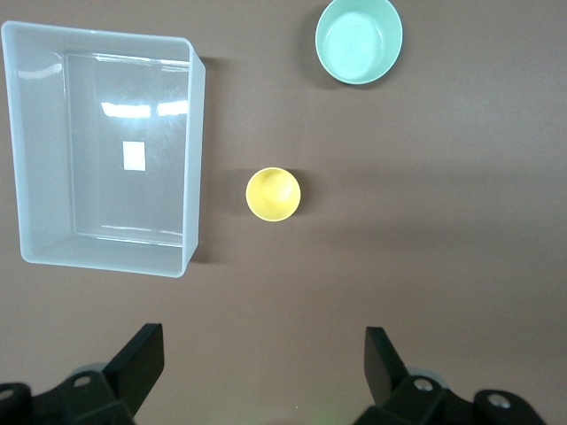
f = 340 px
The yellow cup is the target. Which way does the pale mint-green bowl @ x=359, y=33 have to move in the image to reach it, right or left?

left

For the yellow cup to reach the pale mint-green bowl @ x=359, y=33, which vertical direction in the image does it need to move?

up

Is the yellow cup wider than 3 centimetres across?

yes

